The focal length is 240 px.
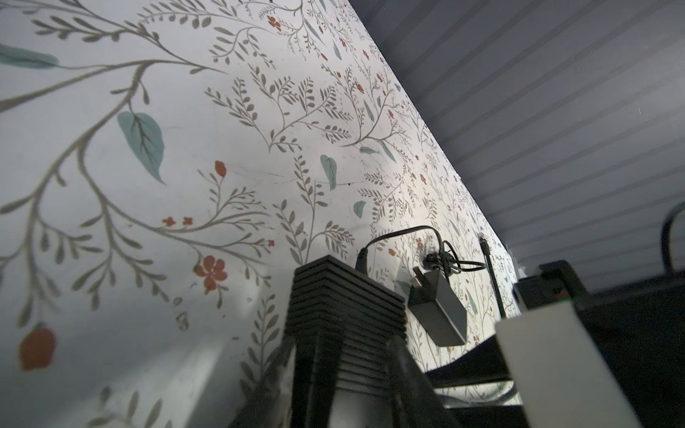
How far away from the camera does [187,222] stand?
0.341 ft

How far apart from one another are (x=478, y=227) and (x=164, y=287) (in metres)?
0.533

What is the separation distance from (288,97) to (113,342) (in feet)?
0.569

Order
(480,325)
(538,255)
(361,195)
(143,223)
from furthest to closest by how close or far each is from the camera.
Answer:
(538,255) > (480,325) > (361,195) > (143,223)

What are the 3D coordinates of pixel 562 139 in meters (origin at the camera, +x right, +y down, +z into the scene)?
(0.444, -0.141, 0.485)

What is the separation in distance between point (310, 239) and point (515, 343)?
0.362ft

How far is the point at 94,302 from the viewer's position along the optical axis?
0.075 m

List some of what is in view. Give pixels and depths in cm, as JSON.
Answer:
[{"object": "floral table", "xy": [186, 148], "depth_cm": 11.6}, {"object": "power adapter", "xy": [439, 318], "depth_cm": 19.2}, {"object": "switch", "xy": [344, 296], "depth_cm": 11.3}]

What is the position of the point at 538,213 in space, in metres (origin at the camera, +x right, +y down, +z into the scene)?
(0.471, -0.001, 0.579)

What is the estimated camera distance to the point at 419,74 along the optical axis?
0.509 metres

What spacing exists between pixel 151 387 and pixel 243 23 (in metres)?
0.221

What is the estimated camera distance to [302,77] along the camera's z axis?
0.722 ft

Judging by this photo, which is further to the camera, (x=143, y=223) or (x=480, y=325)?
(x=480, y=325)

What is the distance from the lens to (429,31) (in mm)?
466

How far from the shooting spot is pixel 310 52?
25.2 centimetres

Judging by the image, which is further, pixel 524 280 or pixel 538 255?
pixel 538 255

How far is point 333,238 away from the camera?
167 mm

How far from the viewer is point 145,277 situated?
0.087m
